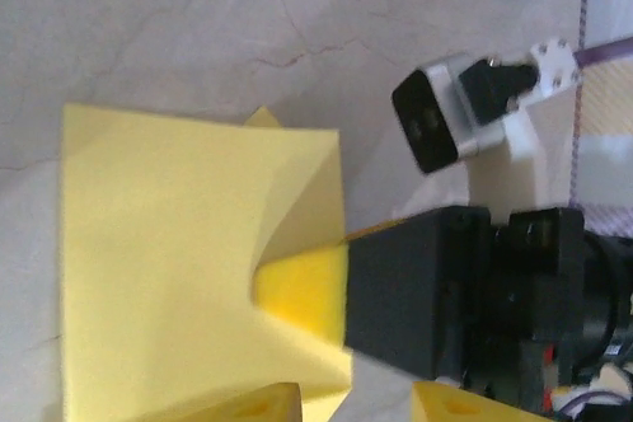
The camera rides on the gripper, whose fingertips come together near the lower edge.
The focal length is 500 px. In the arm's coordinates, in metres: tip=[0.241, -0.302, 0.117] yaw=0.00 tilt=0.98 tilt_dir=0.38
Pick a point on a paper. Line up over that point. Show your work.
Paper: pixel (162, 282)
Spot straight below the gripper: (91, 314)
Offset right in the picture ≈ 0.022 m
Offset up in the picture ≈ 0.005 m
Picture right, in the arm's axes = (cos(yaw), sin(yaw)) = (cos(0.00), sin(0.00)) = (1.000, 0.000)
Picture up, in the arm's axes = (-sin(yaw), cos(yaw)) = (0.000, 1.000)
Move = offset right * picture right + offset up * picture up = 0.022 * (1.000, 0.000) + 0.005 * (0.000, 1.000) = (0.022, 0.005) m
New position = tip + move = (0.241, -0.302) + (0.022, 0.005) = (0.263, -0.297) m
Distance to move = sqrt(0.022^2 + 0.005^2) = 0.023 m
Already lined up (within 0.02 m)? 0.023 >= 0.02, so no
